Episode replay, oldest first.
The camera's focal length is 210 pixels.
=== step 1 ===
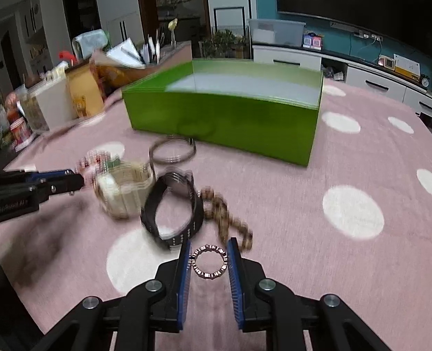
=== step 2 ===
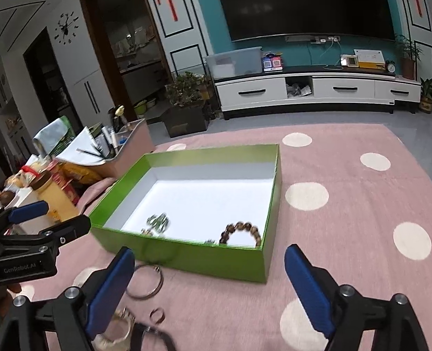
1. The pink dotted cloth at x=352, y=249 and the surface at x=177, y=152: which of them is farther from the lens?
The surface at x=177, y=152
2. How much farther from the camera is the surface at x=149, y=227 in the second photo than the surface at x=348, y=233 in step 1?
18.8 cm
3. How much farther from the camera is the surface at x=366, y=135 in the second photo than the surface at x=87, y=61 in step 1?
6.6 cm
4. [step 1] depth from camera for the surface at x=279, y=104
19.7 cm
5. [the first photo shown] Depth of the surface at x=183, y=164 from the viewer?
24.9 cm
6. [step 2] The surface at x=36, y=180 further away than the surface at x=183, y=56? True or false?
False
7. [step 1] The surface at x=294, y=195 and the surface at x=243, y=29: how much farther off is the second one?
156.8 cm
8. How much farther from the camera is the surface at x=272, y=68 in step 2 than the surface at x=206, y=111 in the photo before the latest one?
140.0 cm
